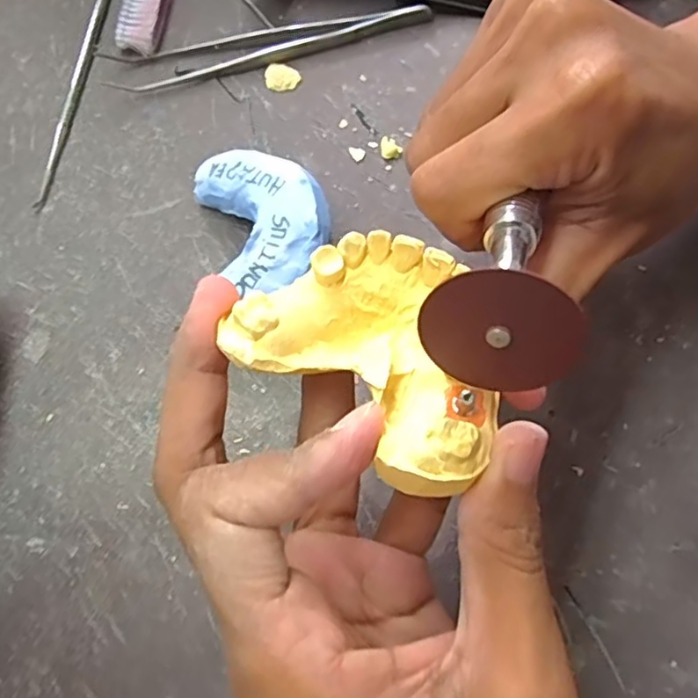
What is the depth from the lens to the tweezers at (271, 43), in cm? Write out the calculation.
Opposite edges: (109, 85), (432, 13)
Physical size parallel to the image plane ≈ 14.8 cm
Size in pixels = √((432 − 109)² + (85 − 13)²) = 331 px
Focal length ≈ 630 px
Depth = focal length × physical size / size in pixels = 630 × 14.8 / 331 = 28.2 cm
